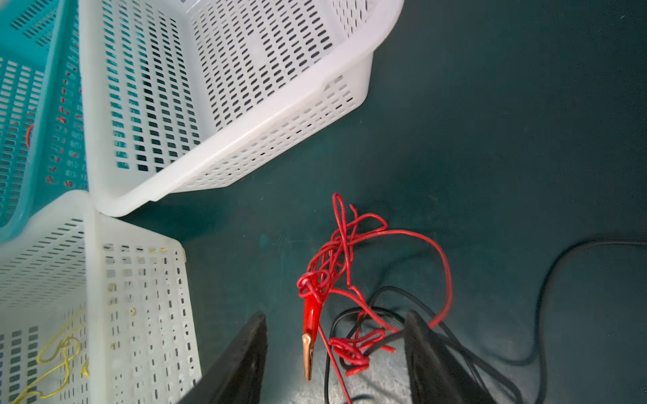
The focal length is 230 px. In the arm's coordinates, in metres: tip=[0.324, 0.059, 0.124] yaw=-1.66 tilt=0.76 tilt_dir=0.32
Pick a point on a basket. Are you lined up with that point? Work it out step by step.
Basket: pixel (214, 81)
Where the gripper would land if it went straight down: (378, 285)
Gap right in the image ≈ -0.201 m
Gap up in the image ≈ 0.229 m
Image right, in the arm's axes = (cos(yaw), sin(yaw)) = (cos(-1.66), sin(-1.66)) = (-0.089, -0.996)
Image up, in the arm's axes = (-sin(yaw), cos(yaw)) = (0.996, -0.089)
Move = gap right · image right + gap up · image up = -0.201 · (-0.089, -0.996) + 0.229 · (0.996, -0.089) = (0.246, 0.180) m
Target = tip + move = (0.324, 0.059) + (0.246, 0.180) = (0.570, 0.239) m
Length of the move = √(0.246² + 0.180²) = 0.305 m
Lined up (within 0.02 m)? 0.305 ≥ 0.02, so no
